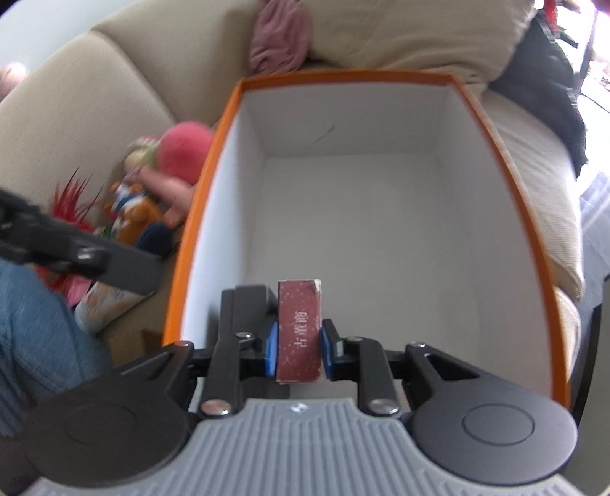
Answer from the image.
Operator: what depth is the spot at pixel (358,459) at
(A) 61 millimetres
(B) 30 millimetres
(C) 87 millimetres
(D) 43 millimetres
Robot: D
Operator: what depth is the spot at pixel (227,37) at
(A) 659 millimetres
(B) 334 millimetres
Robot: B
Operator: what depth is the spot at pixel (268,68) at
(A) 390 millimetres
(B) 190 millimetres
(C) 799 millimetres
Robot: A
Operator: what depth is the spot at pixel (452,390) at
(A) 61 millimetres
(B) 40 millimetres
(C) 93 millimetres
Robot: A
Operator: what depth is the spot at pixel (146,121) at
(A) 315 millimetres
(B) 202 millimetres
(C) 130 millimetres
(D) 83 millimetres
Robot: A
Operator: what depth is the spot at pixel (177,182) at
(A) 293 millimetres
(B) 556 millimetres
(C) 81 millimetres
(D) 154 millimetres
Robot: A
